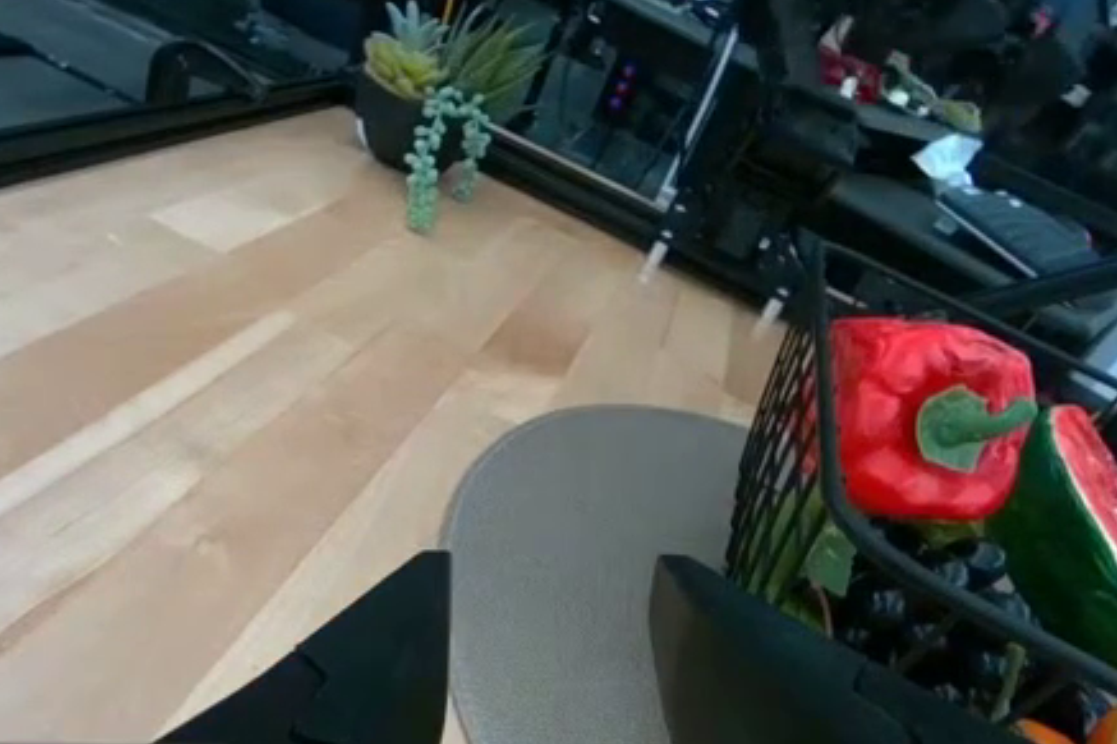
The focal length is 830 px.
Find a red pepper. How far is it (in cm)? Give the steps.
Position in the image: (936, 382)
Edges: (932, 323), (932, 517)
Size in pixels = 517 - 323 = 194 px
Physical size ~ 6.7 cm
Distance from the camera = focal length * physical size / size in pixels = 830 * 6.7 / 194 = 28.7 cm
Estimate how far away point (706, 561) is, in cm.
38.6
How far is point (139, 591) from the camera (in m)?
0.258
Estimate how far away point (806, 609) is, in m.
0.296
